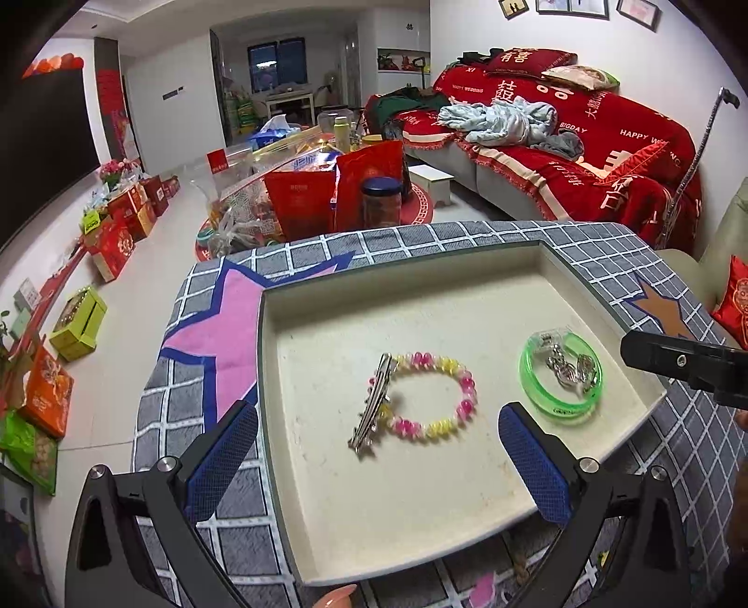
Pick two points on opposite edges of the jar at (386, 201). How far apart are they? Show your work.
Physical size: about 8.9 cm
Endpoints: (361, 203), (401, 201)
Size in the image = sqrt((401 - 361)^2 + (203 - 201)^2) = 40 px
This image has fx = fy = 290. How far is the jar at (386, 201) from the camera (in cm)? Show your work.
Distance = focal length * physical size / size in the image = 290 * 8.9 / 40 = 64.5 cm
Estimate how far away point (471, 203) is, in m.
1.601
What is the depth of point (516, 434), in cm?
9.0
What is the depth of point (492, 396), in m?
0.185
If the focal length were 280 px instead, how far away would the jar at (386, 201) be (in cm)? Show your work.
Distance = focal length * physical size / size in the image = 280 * 8.9 / 40 = 62.3 cm
